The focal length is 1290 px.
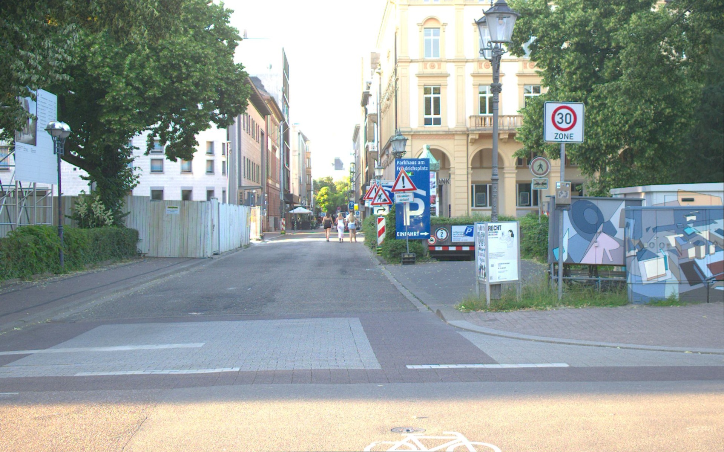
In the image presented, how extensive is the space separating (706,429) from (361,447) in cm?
226

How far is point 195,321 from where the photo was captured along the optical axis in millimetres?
17850

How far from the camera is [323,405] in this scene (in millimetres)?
9264

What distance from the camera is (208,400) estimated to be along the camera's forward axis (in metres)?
9.52

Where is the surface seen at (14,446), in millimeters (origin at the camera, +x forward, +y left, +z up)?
(7725, 2066, -1341)

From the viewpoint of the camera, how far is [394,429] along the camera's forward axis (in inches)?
320

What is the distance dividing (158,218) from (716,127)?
2594 cm

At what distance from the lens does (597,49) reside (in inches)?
2093

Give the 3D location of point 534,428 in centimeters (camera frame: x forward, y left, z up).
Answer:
(819, -111, -131)

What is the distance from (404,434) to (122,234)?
32.7 meters

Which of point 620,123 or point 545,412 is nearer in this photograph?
point 545,412

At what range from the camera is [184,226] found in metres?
45.6

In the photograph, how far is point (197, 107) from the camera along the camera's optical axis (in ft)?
155

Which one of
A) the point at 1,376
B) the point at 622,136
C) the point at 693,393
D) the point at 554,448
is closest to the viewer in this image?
the point at 554,448

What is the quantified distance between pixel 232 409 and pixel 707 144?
52.8m

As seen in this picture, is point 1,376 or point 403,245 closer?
point 1,376

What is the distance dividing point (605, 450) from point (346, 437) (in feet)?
5.10

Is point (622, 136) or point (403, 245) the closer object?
point (403, 245)

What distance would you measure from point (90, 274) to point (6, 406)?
21.1m

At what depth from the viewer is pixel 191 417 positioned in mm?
8696

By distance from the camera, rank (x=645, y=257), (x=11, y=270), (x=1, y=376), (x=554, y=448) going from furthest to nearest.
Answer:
(x=11, y=270) → (x=645, y=257) → (x=1, y=376) → (x=554, y=448)

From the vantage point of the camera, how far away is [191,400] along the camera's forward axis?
9.51 meters

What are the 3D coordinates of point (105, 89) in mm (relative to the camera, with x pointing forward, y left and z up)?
(42855, 8415, 4359)
